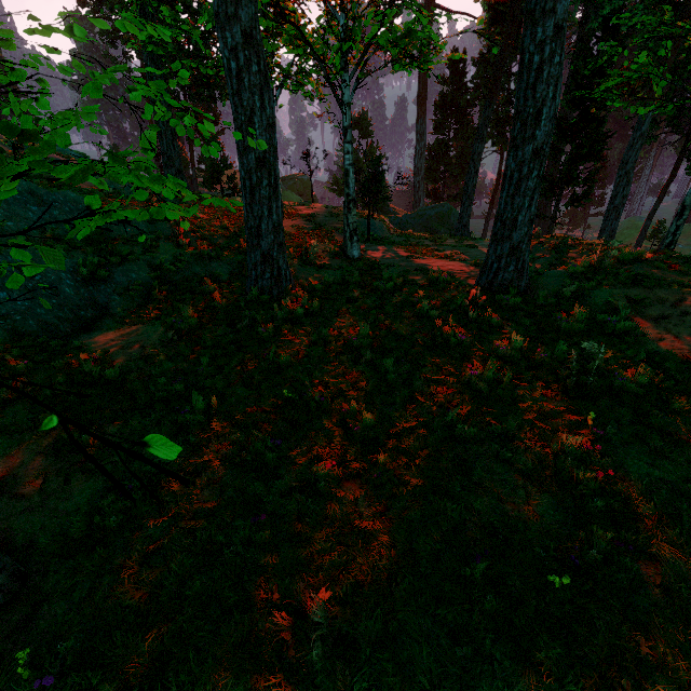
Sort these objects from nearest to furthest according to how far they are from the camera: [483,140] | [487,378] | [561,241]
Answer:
1. [487,378]
2. [561,241]
3. [483,140]

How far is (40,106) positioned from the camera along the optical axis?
2242mm

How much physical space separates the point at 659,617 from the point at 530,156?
8371 millimetres

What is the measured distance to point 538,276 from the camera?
10164 millimetres

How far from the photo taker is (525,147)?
307 inches

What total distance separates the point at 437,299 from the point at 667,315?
483cm

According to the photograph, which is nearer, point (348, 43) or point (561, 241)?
point (348, 43)

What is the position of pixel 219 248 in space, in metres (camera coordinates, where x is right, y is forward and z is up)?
(-4.16, 11.44, 3.20)

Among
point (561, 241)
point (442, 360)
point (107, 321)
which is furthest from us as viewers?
point (561, 241)

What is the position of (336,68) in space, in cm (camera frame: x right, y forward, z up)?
(-28, 1058, 848)

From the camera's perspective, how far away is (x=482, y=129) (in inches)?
797

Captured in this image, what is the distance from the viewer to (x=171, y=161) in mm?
17766

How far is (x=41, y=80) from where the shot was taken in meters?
2.24

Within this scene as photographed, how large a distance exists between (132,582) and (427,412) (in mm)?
3901

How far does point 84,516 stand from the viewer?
3725 millimetres

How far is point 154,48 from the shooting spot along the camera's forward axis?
46.7 feet

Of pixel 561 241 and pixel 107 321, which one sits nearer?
pixel 107 321

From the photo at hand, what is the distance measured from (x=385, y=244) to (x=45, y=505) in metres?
16.0

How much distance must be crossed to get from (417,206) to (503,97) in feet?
47.1

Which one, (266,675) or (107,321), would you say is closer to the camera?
(266,675)

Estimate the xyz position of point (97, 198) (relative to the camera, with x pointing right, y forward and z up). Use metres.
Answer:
(-1.43, 2.00, 0.85)

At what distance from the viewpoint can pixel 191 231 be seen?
1177 centimetres

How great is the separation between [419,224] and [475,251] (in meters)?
18.7
